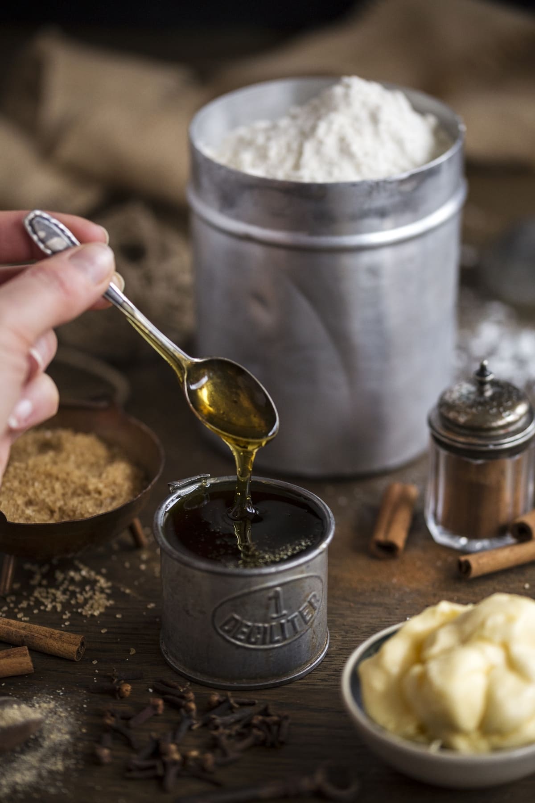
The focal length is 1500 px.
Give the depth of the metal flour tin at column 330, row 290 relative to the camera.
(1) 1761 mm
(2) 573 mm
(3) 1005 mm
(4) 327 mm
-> 2
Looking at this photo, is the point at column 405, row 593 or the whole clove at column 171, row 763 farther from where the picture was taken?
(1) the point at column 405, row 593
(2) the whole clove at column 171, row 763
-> 1
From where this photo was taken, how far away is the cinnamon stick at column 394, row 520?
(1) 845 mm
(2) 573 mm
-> 2
